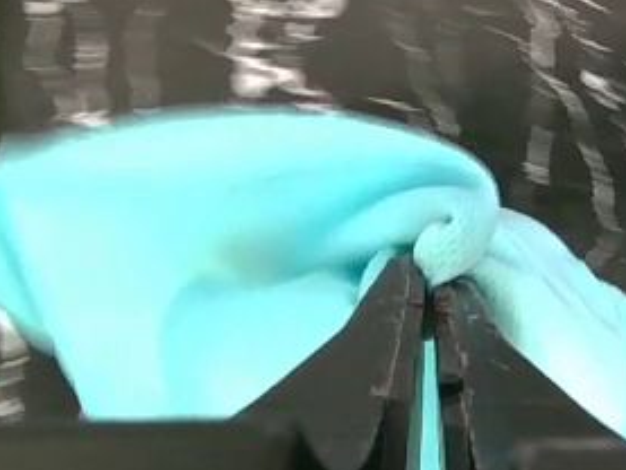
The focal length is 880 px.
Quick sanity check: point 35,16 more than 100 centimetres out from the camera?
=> no
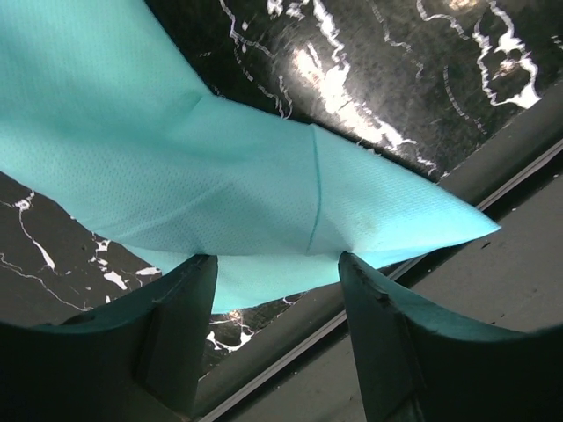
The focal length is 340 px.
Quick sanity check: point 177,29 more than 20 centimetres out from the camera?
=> no
